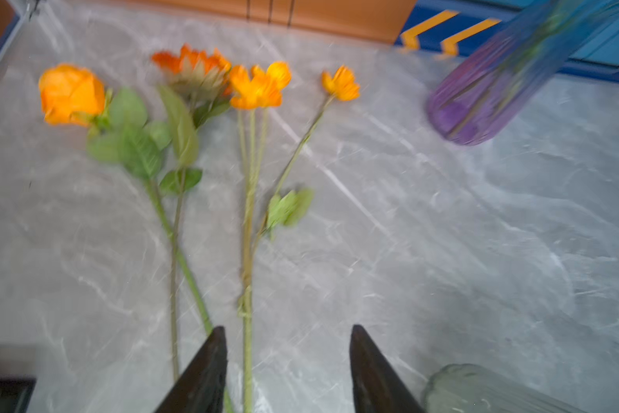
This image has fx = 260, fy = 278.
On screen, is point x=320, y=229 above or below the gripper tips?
above
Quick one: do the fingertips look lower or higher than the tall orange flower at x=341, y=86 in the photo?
lower
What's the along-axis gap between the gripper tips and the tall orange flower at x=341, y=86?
330mm
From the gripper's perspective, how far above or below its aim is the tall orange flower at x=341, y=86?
44mm up
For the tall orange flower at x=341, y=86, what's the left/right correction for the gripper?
79mm to the right
